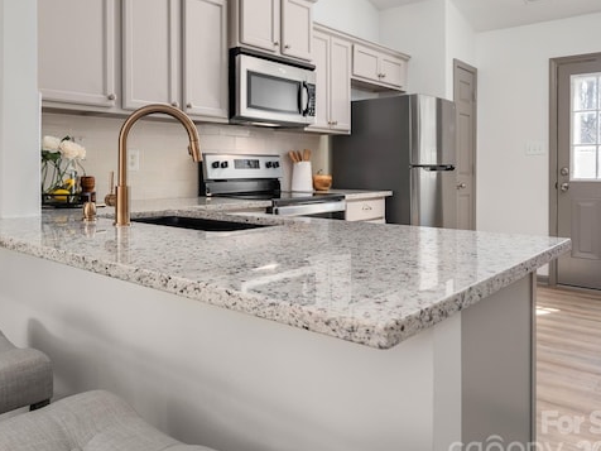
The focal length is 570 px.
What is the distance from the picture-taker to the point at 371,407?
3.20 ft

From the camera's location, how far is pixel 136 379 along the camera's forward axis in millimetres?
1441

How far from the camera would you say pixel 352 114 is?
15.1 feet

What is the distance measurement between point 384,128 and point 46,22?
8.69 ft

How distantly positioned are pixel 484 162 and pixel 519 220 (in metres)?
0.64

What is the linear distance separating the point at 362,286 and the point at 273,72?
288cm

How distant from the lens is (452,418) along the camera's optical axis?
0.95 metres

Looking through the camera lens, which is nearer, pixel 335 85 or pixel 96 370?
pixel 96 370

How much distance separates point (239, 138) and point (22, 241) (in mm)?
2702

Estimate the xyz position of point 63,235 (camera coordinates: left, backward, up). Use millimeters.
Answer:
(614, -1448, -26)

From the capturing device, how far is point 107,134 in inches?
123

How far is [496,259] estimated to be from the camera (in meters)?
1.10

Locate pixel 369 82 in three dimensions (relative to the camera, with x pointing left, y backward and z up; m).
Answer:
(-0.56, -4.66, 1.16)

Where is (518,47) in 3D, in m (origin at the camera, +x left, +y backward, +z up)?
(-2.00, -5.36, 1.64)

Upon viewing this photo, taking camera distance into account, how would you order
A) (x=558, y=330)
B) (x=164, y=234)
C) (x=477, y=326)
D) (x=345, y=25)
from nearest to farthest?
1. (x=477, y=326)
2. (x=164, y=234)
3. (x=558, y=330)
4. (x=345, y=25)

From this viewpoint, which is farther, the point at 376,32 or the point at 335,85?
the point at 376,32

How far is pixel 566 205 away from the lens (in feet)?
17.1

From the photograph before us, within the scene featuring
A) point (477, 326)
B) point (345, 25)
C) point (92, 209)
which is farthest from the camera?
point (345, 25)

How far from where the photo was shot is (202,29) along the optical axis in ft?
10.4

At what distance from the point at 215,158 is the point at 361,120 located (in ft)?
4.57

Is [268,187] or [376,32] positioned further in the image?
[376,32]

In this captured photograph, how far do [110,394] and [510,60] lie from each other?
520cm

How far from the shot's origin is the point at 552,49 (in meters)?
5.18
